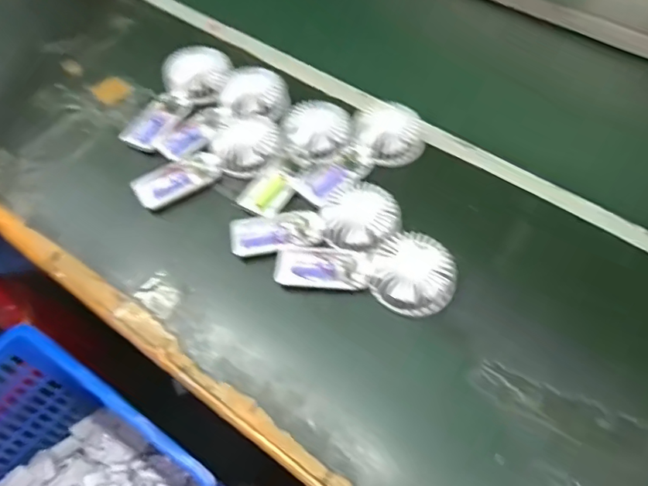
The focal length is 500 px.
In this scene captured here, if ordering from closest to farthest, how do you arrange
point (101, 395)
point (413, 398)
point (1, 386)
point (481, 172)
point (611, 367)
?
1. point (413, 398)
2. point (611, 367)
3. point (481, 172)
4. point (101, 395)
5. point (1, 386)

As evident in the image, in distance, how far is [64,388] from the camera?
1.029m

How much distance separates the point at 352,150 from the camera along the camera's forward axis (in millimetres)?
621

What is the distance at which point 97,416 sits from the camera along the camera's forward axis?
1114mm

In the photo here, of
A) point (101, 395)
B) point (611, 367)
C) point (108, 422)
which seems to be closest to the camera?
point (611, 367)

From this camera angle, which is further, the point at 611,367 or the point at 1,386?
the point at 1,386

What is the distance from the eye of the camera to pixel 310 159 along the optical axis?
62.0cm

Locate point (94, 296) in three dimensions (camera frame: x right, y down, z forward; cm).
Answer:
(-25.2, 5.8, 57.6)

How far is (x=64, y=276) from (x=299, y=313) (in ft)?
0.889

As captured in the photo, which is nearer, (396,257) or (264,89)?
(396,257)

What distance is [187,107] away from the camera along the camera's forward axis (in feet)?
2.296

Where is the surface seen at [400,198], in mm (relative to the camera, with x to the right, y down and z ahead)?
(102, -59, 662)

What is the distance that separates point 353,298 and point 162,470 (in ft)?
2.206

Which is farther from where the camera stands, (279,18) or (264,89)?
(279,18)

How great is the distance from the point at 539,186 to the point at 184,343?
46.4cm

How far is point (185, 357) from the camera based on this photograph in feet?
1.693

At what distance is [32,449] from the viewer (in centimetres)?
102.8

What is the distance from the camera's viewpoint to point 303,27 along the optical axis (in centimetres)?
125.6

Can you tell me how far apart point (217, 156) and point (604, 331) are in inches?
20.27

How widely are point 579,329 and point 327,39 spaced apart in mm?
986

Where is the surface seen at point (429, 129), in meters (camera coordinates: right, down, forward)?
(0.134, -0.144, 0.630)

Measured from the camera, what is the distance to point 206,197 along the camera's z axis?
621 millimetres

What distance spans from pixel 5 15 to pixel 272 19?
0.569 m
